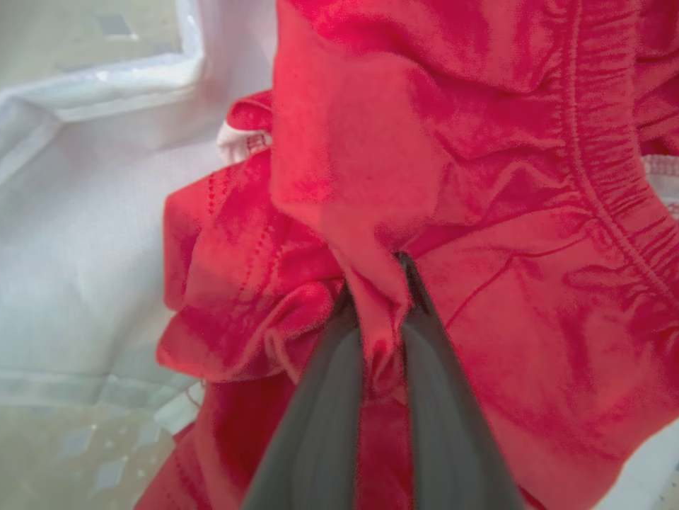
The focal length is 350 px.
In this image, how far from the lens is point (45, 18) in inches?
8.62

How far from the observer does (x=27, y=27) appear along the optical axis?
0.728ft

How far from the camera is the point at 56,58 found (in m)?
0.223

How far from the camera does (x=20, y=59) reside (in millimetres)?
226
